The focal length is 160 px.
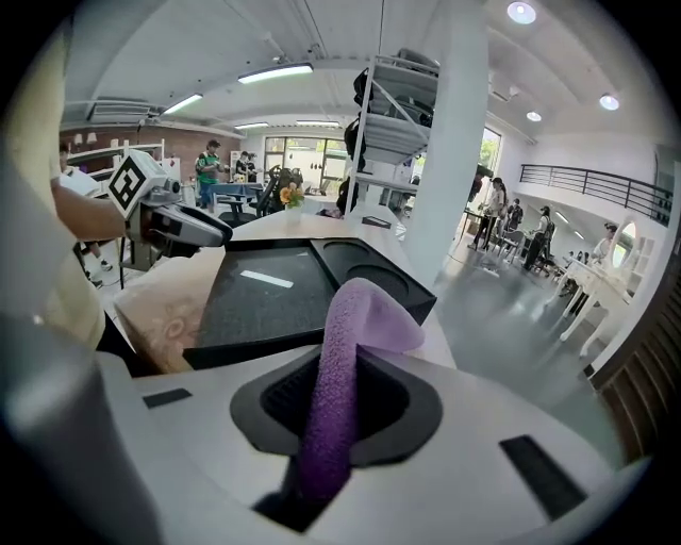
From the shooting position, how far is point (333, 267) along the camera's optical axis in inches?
8.58

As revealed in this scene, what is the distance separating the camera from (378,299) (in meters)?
0.129

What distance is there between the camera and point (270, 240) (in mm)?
260

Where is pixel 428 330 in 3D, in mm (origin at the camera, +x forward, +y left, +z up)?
(238, -144, -104)

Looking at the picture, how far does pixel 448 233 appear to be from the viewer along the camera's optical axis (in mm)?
858

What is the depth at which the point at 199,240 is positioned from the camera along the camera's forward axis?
6.77 inches

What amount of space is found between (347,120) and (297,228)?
4.579m

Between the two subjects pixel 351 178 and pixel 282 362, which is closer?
pixel 282 362

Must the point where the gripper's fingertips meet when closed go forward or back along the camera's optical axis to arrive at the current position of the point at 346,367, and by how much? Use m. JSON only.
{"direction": "back", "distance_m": 0.026}

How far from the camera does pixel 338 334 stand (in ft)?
0.314

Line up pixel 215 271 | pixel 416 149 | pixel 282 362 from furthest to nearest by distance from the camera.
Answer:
pixel 416 149 > pixel 215 271 > pixel 282 362

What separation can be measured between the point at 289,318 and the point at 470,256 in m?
3.432

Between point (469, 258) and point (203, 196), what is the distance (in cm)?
519.0

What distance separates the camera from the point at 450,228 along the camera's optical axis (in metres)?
0.838

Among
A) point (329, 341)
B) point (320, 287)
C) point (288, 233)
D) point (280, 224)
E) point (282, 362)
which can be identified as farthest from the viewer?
point (280, 224)

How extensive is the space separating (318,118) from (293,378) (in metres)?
5.156

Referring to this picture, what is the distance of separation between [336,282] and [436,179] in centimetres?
92.5

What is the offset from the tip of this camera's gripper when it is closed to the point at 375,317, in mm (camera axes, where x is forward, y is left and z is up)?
(23, -35, 11)

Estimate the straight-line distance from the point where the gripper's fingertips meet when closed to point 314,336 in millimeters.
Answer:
26

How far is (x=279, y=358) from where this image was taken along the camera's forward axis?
78 mm

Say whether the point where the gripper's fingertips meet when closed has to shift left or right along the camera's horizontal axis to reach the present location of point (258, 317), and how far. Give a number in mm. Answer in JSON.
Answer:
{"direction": "left", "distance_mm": 71}

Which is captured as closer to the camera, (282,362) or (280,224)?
(282,362)

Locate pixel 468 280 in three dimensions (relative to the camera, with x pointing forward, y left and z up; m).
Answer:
(1.759, -1.641, -0.167)

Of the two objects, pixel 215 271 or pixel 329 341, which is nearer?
pixel 329 341

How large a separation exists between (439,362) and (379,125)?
1.414 metres

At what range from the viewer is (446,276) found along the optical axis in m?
1.768

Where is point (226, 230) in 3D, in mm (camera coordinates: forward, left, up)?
(225, 186, 60)
